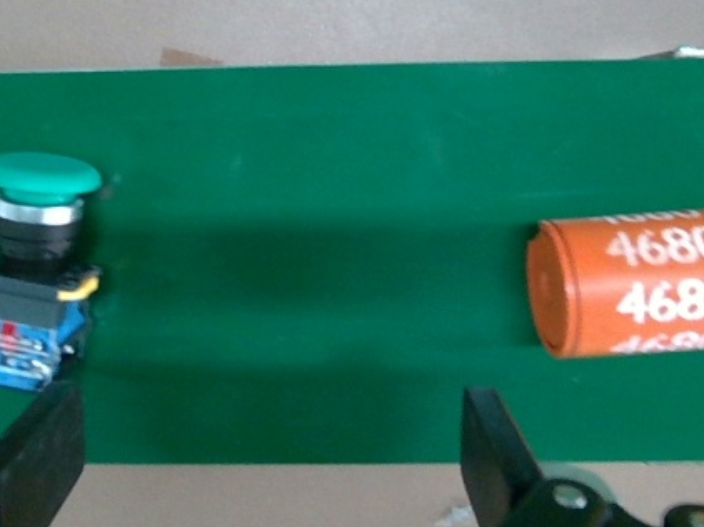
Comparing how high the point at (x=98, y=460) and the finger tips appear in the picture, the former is lower.
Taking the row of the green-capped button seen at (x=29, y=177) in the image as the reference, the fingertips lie below it.
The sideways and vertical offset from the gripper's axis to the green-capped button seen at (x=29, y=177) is 8.9 centimeters to the left and 5.0 centimeters up.
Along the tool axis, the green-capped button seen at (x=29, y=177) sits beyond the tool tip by 6.4 centimeters.
